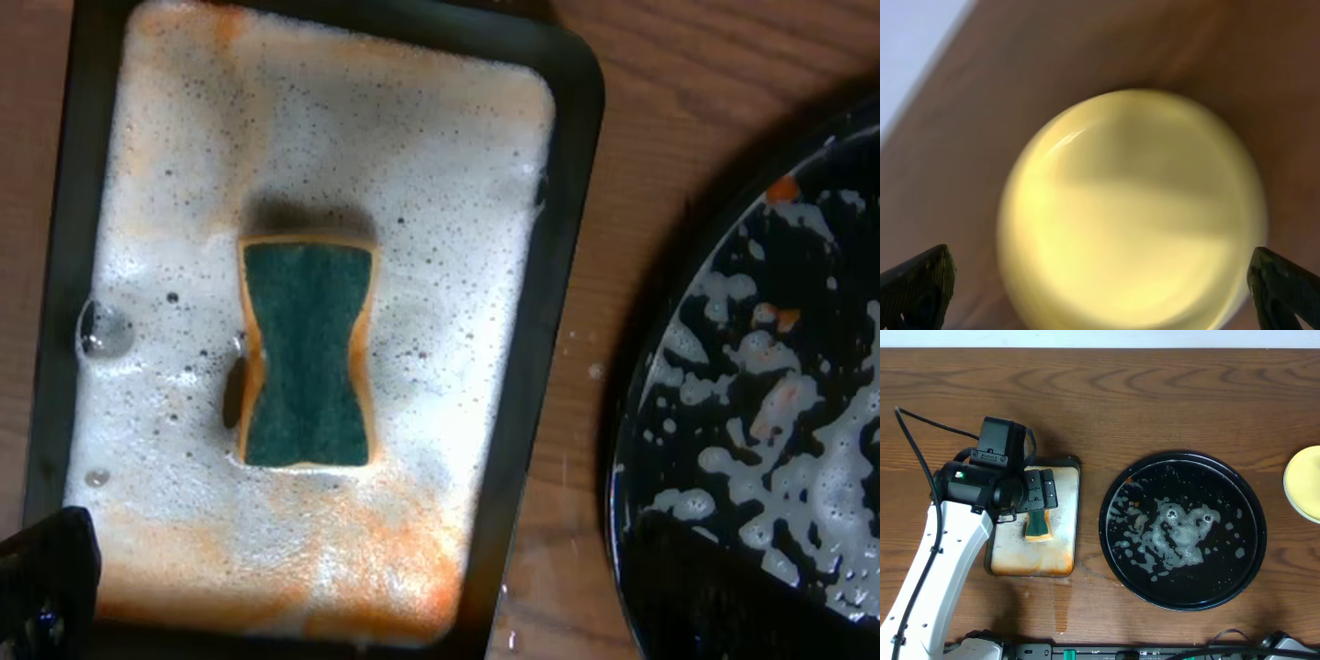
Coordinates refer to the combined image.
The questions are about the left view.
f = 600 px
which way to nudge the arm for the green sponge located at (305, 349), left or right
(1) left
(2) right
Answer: (1)
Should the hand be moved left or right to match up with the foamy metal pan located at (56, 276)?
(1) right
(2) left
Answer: (2)
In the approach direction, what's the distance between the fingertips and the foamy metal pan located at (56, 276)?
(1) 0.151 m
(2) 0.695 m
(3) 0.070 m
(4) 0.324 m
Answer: (1)
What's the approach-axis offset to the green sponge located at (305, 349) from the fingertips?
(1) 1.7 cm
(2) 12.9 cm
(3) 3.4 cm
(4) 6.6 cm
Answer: (2)
